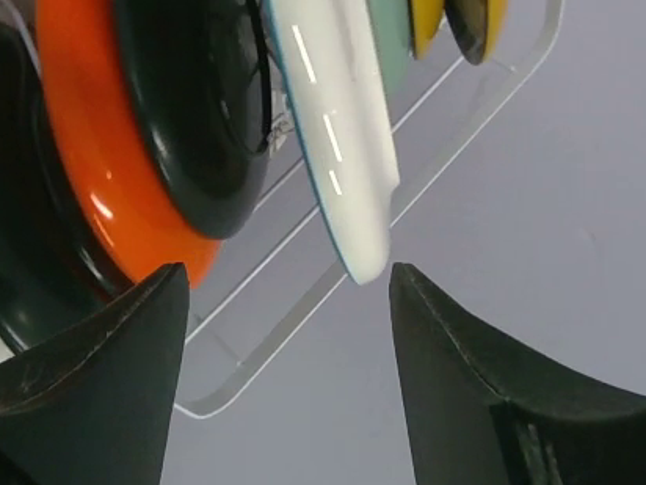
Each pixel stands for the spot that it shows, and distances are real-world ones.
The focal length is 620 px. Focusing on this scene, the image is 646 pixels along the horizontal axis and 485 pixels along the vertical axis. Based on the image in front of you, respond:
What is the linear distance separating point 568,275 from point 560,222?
0.035m

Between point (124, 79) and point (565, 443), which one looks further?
point (124, 79)

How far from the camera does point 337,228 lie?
0.614 feet

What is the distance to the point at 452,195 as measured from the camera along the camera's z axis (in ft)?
1.412

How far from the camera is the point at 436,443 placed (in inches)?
3.91

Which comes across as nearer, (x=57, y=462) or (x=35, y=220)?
(x=57, y=462)

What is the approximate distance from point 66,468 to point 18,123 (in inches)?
5.37

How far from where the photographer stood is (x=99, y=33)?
0.581 feet

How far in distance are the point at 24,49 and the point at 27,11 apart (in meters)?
0.053

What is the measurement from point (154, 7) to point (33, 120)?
5.2 centimetres

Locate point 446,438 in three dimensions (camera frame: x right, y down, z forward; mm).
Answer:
(18, 28, 92)

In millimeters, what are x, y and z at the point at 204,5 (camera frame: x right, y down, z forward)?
(-42, -83, 210)

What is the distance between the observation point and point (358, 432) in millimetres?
408

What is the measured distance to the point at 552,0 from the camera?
1.156 ft

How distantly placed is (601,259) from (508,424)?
1.167 feet

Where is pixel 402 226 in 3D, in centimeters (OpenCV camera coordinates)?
(5.6, -1.2, 43.7)

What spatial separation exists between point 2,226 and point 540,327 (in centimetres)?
31.6

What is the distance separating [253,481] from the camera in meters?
0.425

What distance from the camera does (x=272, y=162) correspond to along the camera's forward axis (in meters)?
0.434

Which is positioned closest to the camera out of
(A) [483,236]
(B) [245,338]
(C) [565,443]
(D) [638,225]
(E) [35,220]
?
(C) [565,443]

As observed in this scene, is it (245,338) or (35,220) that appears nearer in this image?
(35,220)

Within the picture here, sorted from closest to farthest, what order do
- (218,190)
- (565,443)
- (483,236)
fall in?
(565,443) → (218,190) → (483,236)

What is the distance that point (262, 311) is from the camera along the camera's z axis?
0.454 metres
